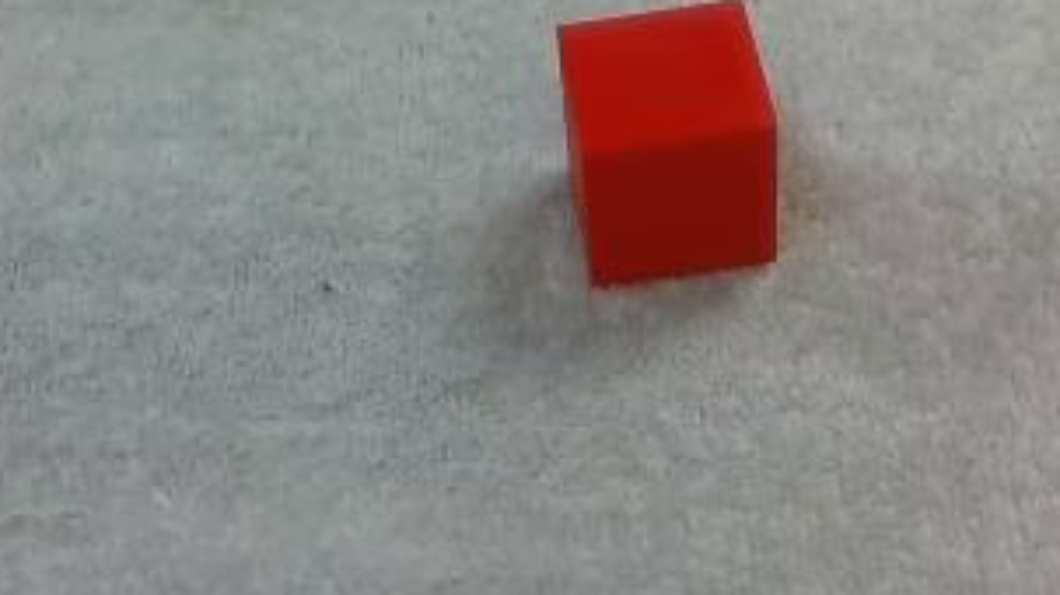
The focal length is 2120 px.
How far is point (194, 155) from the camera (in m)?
0.470
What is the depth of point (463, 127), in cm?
46.6
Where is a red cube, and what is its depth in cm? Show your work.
Pixel: (669, 110)
Edges: (654, 10), (690, 271)
Size in pixels = √((690 - 654)² + (271 - 10)²) = 263 px
Actual size ≈ 5.2 cm
Depth = focal length · actual size / size in pixels = 2120 · 5.2 / 263 = 41.9 cm
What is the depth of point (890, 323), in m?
0.414
